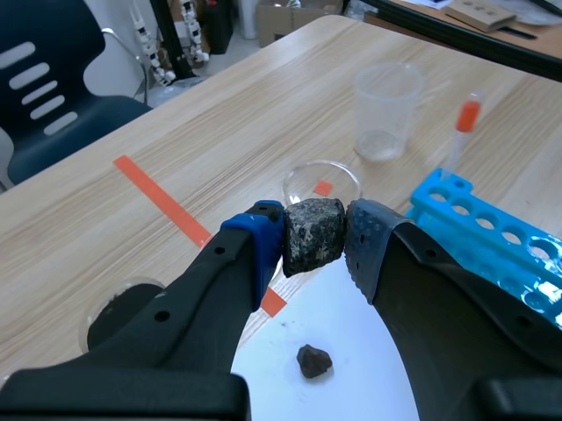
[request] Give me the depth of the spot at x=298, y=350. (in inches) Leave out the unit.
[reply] 12
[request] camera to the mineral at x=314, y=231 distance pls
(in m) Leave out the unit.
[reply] 0.14
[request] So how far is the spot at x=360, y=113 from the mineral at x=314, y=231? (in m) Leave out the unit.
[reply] 0.30
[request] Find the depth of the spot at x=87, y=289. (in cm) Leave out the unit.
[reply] 35
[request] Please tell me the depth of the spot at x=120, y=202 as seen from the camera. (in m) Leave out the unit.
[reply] 0.43
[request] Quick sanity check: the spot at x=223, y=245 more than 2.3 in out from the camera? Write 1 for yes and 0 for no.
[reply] 1
